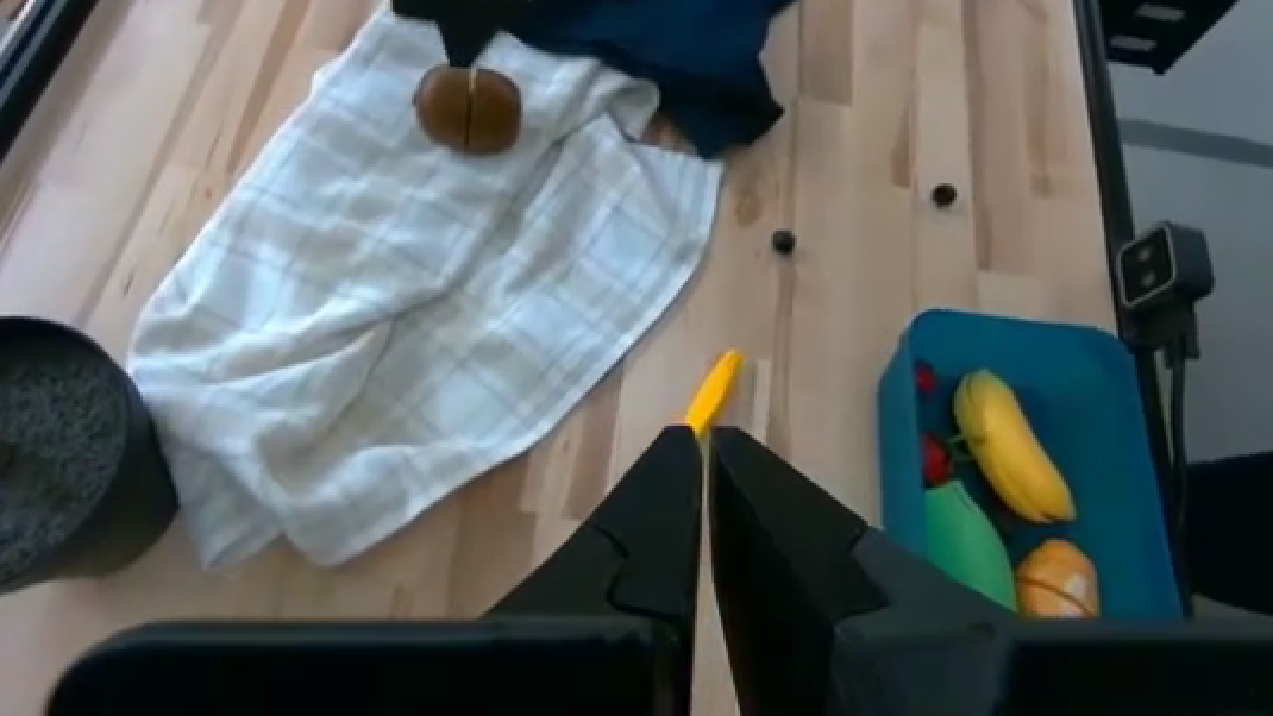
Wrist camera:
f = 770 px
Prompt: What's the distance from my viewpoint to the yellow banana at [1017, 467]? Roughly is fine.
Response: 17 in

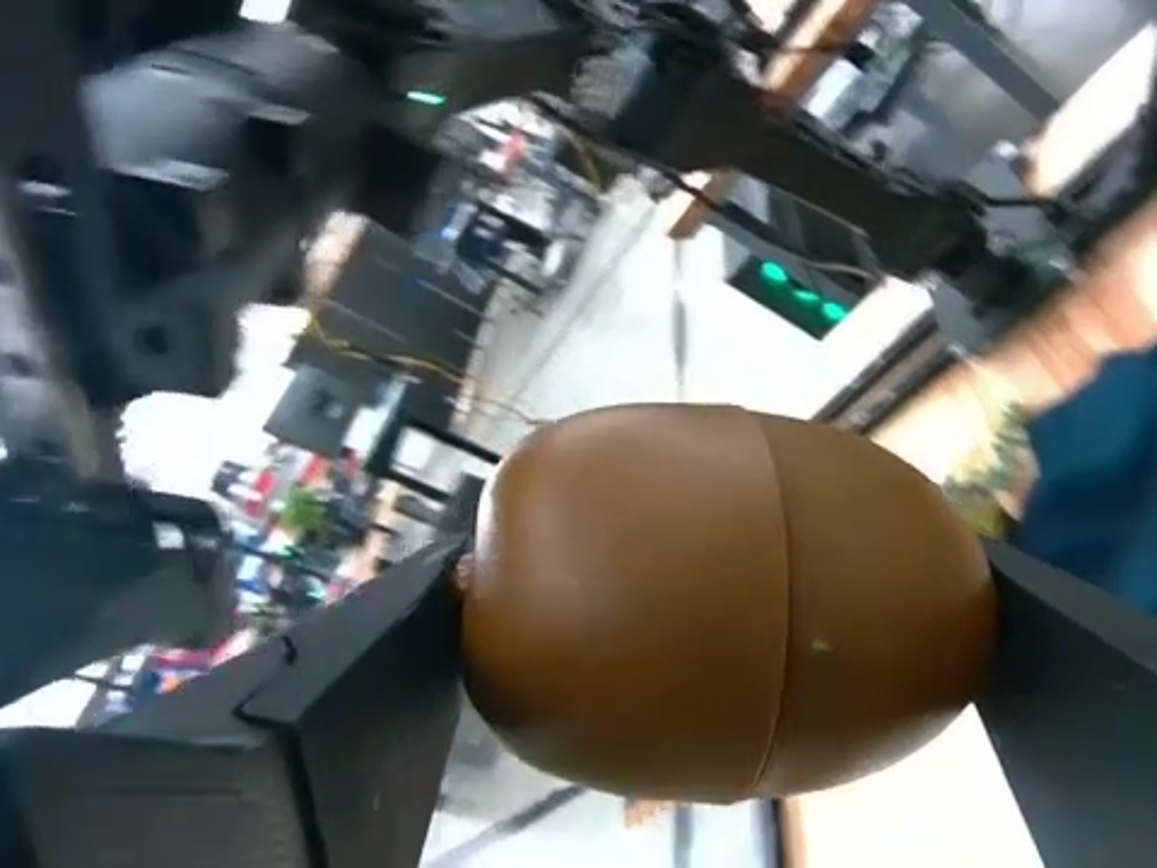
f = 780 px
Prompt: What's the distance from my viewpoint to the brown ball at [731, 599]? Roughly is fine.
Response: 3 in

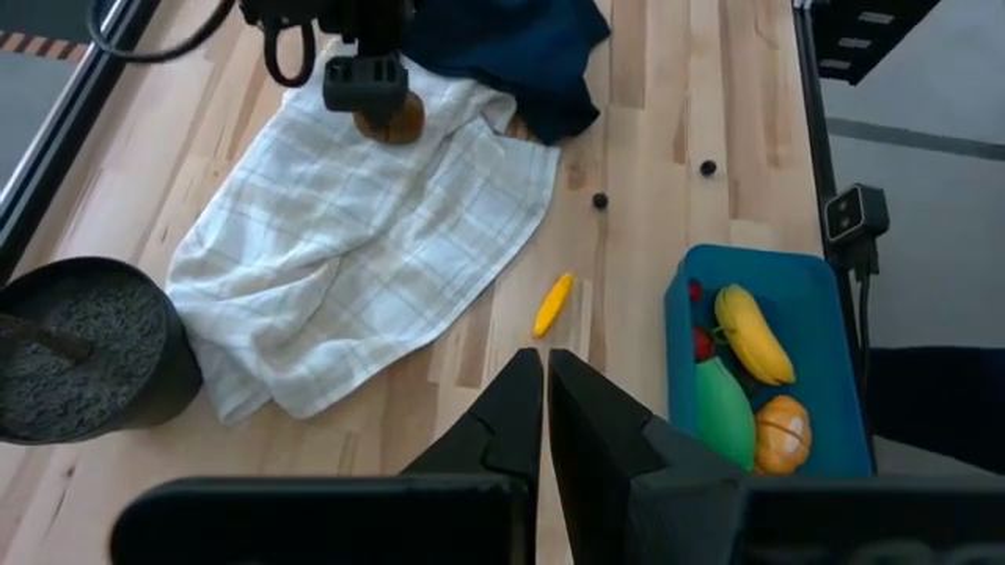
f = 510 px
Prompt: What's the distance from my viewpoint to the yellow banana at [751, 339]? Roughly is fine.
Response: 17 in

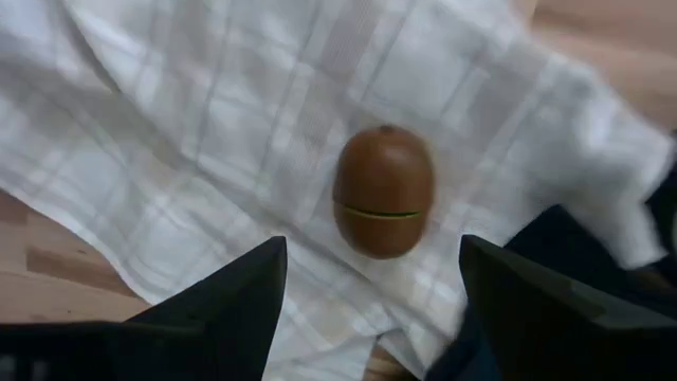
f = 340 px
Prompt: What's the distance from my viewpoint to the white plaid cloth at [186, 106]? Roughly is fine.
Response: 7 in

